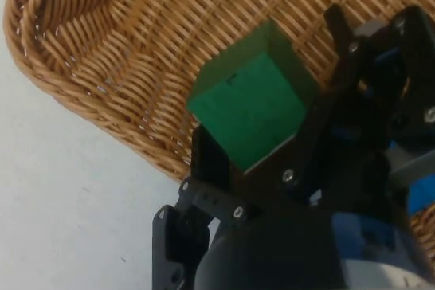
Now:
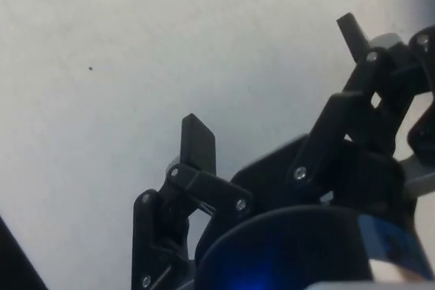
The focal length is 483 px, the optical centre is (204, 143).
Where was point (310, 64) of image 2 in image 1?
[41, 159]
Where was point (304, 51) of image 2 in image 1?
[29, 151]
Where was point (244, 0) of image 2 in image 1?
out of view
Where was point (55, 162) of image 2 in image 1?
out of view
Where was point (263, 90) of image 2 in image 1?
[21, 195]
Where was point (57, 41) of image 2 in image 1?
out of view
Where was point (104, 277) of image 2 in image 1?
out of view
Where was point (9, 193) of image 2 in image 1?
out of view
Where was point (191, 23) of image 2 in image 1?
out of view
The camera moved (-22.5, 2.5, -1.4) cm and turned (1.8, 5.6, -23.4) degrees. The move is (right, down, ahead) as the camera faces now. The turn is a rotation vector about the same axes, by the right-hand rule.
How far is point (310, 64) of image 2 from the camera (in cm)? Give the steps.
Match in image 1: (41, 159)
Lens distortion: small
Without the rotation = (41, 159) rotated by (-1.8, -5.6, 23.4) degrees = (-8, 96)
Parallax in x = -8 - 310 = -318 px
Pixels from centre = -8 - 204 = -212 px
Depth = (focal length * move right - pixels from centre * move ahead) / parallax = (483 * (-22.5) - (-212) * (-1.4)) / (-318) = (-10867.5 - 296.8) / (-318) = -11164.3 / (-318) = 35.1 cm
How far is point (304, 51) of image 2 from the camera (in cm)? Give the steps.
Match in image 1: (29, 151)
Lens distortion: small
Without the rotation = (29, 151) rotated by (-1.8, -5.6, 23.4) degrees = (-16, 84)
Parallax in x = -16 - 304 = -320 px
Pixels from centre = -16 - 204 = -220 px
Depth = (focal length * move right - pixels from centre * move ahead) / parallax = (483 * (-22.5) - (-220) * (-1.4)) / (-320) = (-10867.5 - 308) / (-320) = -11175.5 / (-320) = 34.9 cm
